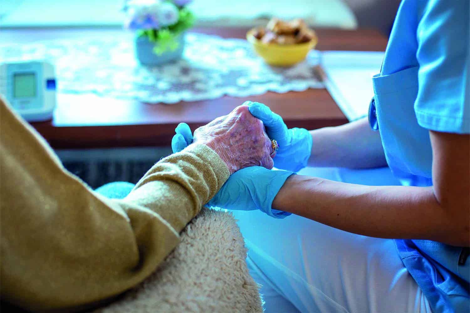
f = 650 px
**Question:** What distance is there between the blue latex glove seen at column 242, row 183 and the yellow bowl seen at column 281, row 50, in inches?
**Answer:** ~21.7 in

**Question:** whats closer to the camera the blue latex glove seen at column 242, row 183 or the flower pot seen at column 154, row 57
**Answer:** The blue latex glove

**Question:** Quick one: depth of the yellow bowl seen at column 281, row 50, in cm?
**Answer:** ~136.8 cm

